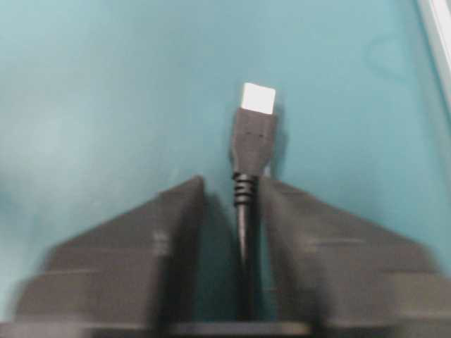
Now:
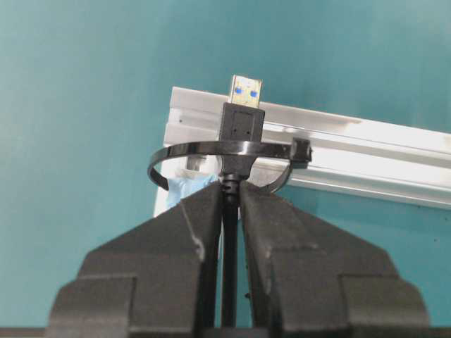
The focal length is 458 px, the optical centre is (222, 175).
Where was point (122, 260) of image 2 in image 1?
on the gripper
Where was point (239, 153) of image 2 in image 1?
moved
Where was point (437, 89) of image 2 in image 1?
out of view
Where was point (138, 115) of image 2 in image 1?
out of view
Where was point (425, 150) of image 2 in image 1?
out of view
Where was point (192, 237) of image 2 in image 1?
on the gripper
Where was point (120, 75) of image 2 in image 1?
out of view
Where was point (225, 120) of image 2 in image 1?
moved
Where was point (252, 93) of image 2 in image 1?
moved
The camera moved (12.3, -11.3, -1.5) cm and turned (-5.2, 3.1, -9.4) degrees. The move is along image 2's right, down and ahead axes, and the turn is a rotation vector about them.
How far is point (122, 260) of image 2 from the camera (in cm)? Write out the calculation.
Match in image 1: it moves with the camera, so can't triangulate
Estimated depth ≈ 8.3 cm
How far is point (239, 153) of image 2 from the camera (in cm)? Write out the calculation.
Match in image 1: it moved, so can't triangulate
Estimated depth ≈ 13.2 cm
